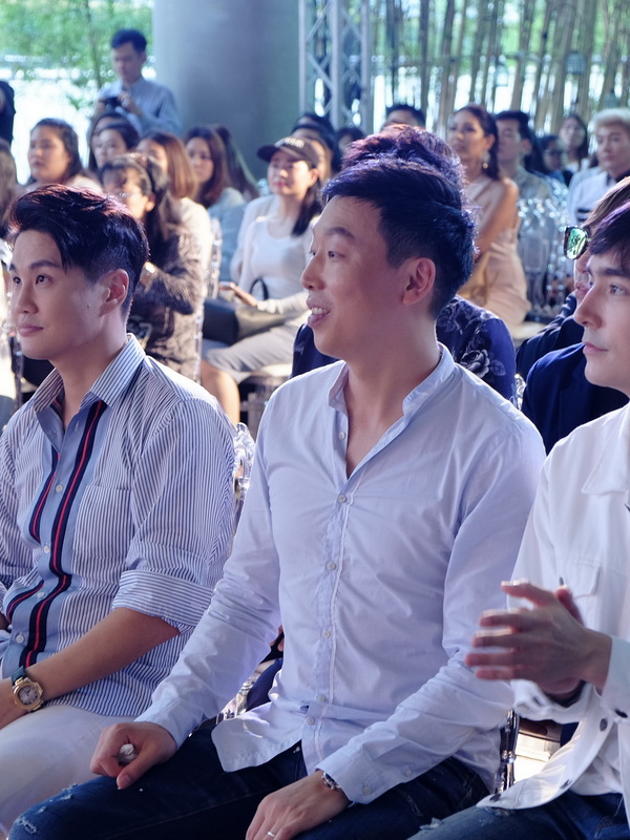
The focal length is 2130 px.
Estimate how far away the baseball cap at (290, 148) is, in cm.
750.0
